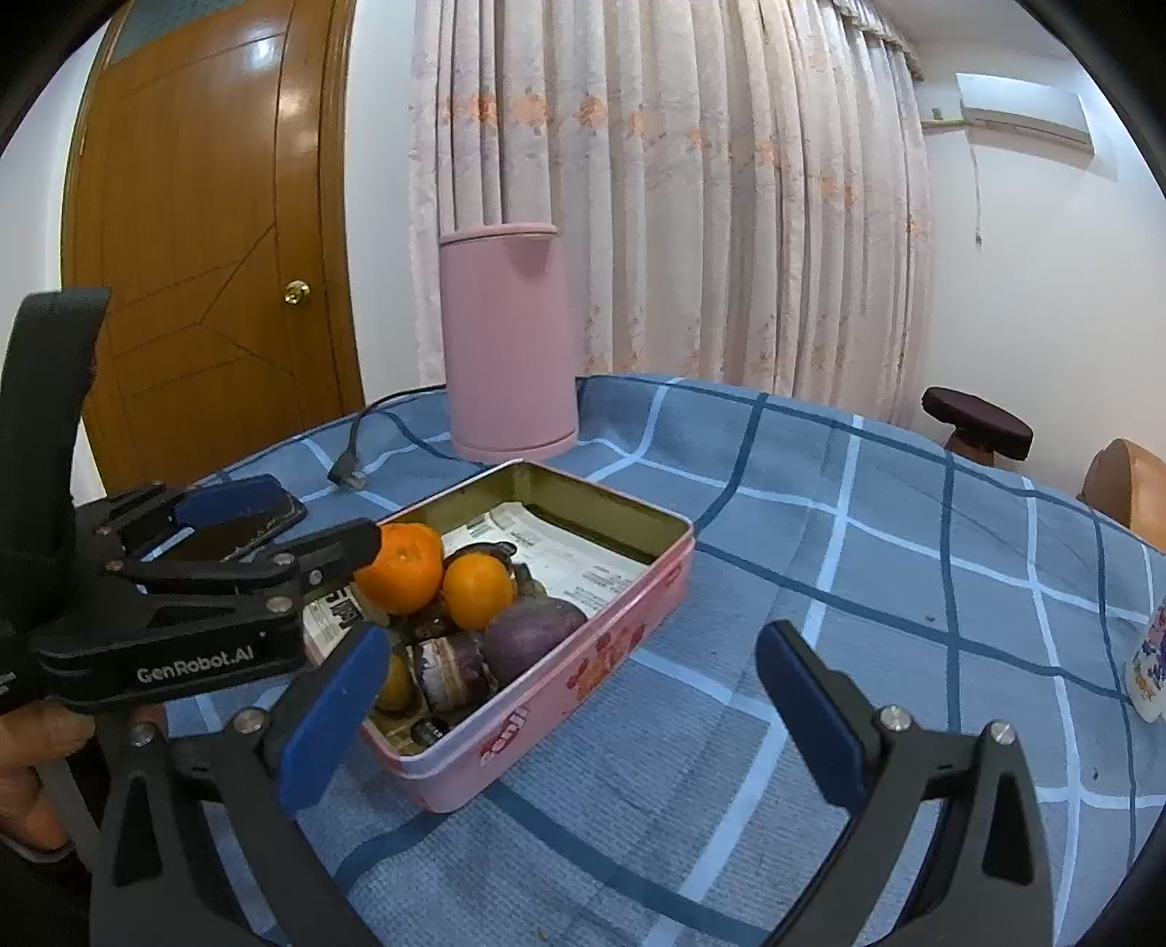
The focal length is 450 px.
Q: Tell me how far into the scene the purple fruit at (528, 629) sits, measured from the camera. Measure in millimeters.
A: approx. 181 millimeters
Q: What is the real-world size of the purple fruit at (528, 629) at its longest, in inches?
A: approx. 1.7 inches
